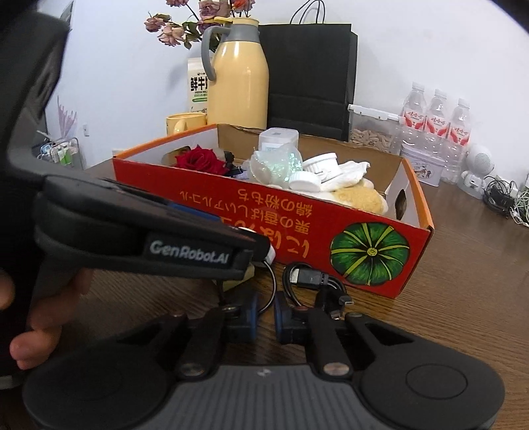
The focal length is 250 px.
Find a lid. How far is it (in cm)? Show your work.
Pixel: (302, 181)
Opposite edges: (289, 180), (320, 182)
Size in pixels = √((320 - 289)² + (182 - 180)²) = 31 px
Physical size ≈ 2.9 cm
Depth = focal length × physical size / size in pixels = 250 × 2.9 / 31 = 23.4 cm
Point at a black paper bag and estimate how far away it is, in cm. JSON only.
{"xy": [311, 60], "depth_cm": 46.1}
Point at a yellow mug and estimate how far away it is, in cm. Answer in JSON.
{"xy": [179, 123], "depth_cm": 46.4}
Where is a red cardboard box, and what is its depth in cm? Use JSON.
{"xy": [372, 251], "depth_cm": 16.9}
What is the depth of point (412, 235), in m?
0.148
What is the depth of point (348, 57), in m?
0.411
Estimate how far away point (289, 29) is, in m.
0.441
